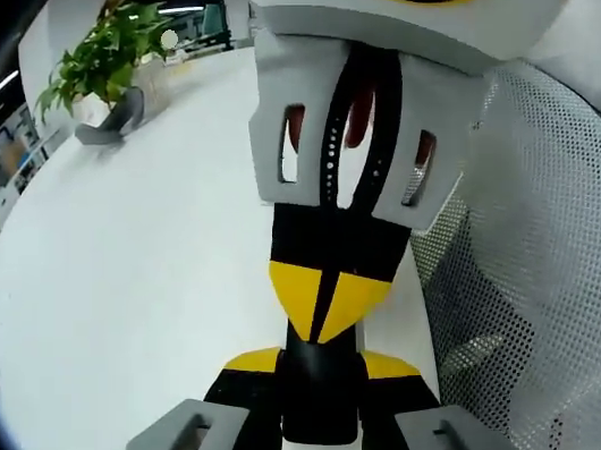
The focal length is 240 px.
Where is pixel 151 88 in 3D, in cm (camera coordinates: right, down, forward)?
(-33.7, -29.9, 39.0)

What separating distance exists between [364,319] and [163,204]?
213 mm

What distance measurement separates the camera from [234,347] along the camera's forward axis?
128 mm

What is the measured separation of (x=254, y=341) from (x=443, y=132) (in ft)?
0.465

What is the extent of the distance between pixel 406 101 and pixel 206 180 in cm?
21.4

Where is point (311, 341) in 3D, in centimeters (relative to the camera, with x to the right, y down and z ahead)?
(0.4, 5.7, 10.8)

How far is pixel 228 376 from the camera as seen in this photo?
2.94 inches

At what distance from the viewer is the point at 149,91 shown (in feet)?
1.267

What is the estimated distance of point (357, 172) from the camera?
0.223 meters

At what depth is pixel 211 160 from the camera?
259mm

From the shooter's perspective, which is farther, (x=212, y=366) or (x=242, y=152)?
(x=242, y=152)

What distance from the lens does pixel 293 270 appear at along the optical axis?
0.306ft

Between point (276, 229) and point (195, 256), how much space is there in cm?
11.3

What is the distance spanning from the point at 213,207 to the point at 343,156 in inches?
5.43

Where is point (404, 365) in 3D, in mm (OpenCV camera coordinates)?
(41, 57, 79)

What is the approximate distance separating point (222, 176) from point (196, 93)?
1.304ft

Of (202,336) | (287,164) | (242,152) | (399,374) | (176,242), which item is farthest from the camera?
(242,152)

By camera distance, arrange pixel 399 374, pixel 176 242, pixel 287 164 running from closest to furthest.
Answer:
pixel 399 374 < pixel 176 242 < pixel 287 164

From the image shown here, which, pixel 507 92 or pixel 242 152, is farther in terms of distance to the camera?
pixel 242 152

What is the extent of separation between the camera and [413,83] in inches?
2.39

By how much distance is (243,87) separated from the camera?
44.6 cm

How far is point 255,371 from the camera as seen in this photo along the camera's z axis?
0.267 ft

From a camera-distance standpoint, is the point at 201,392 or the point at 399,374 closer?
the point at 399,374
